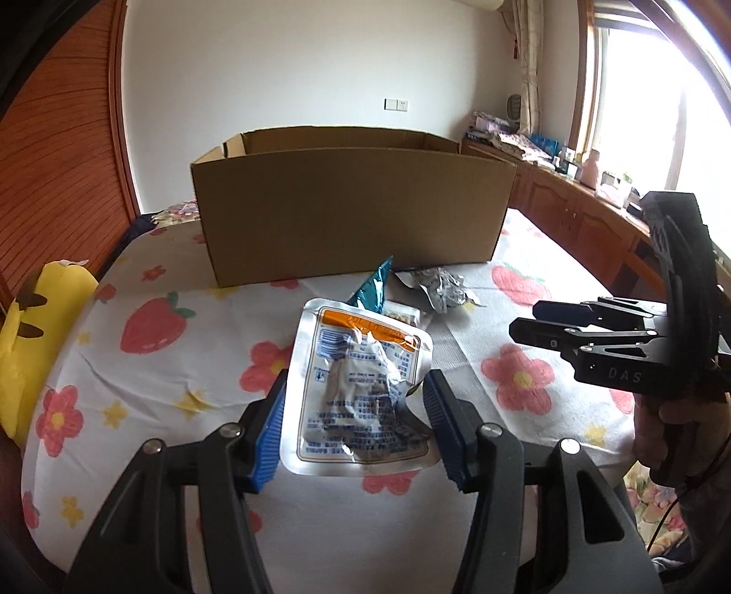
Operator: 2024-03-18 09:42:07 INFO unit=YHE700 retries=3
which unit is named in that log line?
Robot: the unit in the log line is YHE700.
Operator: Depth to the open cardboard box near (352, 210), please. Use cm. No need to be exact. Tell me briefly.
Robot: Roughly 23 cm from the viewpoint.
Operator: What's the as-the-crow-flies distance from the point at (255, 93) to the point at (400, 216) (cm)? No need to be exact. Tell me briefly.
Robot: 182 cm or so.
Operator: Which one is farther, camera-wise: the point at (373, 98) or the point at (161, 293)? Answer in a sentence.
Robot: The point at (373, 98) is deeper.
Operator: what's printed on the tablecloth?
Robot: strawberries, flowers and stars
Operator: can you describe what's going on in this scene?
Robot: a black gripper is holding a clear plastic packet over a table covered in a white cloth, with a cardboard box and some shiny wrappers behind it. on the right, a hand is holding another black gripper. there's a bright window and a cluttered wooden counter in the background.
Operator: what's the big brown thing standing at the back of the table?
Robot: a cardboard box
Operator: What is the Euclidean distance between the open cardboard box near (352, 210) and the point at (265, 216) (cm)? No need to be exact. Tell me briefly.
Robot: Close to 7 cm.
